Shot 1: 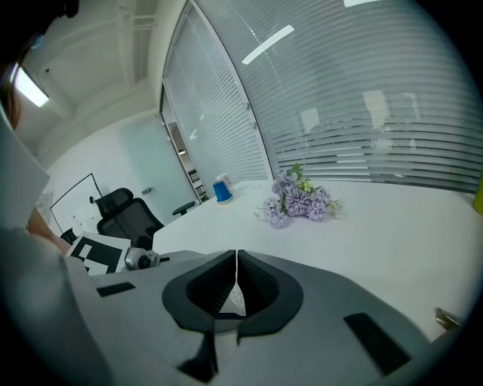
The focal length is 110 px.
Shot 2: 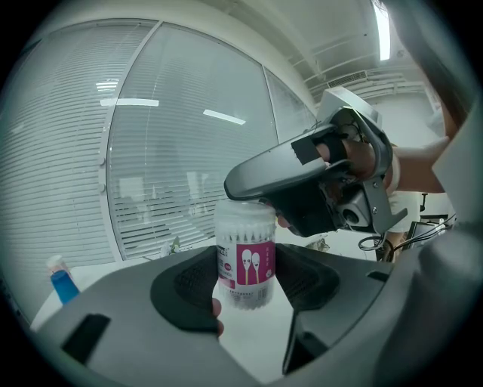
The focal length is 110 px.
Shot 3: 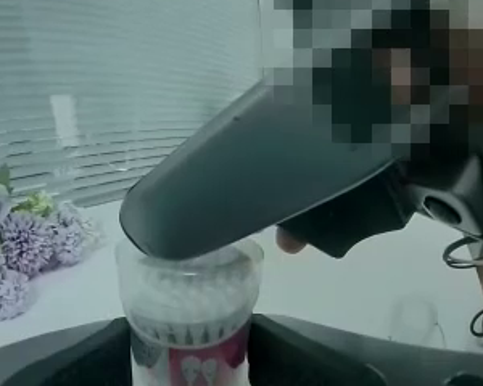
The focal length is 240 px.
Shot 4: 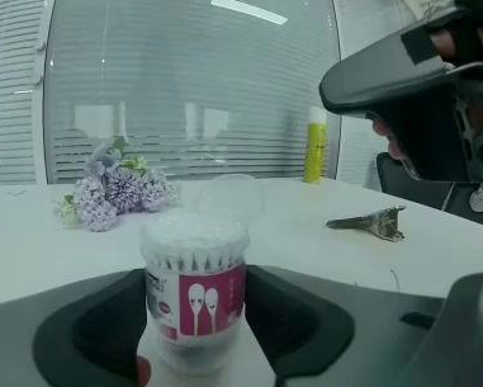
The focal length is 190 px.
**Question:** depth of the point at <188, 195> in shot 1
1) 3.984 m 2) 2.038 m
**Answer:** 2)

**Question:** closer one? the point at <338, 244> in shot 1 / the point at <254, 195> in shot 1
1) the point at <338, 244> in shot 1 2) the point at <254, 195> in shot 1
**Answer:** 1)

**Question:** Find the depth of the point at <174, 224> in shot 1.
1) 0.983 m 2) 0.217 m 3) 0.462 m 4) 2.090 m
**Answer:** 3)

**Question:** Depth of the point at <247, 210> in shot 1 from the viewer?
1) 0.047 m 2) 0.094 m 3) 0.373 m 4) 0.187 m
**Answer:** 3)

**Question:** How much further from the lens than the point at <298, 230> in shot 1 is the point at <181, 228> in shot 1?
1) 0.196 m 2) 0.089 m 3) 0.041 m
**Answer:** 1)

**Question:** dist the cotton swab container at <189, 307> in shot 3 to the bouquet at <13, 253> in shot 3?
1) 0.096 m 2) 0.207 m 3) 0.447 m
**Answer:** 2)

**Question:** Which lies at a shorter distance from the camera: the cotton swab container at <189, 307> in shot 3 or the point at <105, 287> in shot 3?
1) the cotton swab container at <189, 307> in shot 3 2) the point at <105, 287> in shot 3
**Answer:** 1)

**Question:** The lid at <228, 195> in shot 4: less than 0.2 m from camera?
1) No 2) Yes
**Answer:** 1)

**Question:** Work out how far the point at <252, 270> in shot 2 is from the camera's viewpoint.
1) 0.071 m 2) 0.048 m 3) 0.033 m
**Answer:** 1)

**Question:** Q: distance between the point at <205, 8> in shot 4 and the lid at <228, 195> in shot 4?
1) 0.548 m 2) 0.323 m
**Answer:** 1)

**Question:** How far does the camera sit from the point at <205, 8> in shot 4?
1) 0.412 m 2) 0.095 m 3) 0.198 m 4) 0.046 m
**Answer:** 1)

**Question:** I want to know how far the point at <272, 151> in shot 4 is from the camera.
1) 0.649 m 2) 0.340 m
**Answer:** 1)

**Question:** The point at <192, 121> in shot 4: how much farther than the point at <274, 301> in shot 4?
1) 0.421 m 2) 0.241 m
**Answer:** 1)

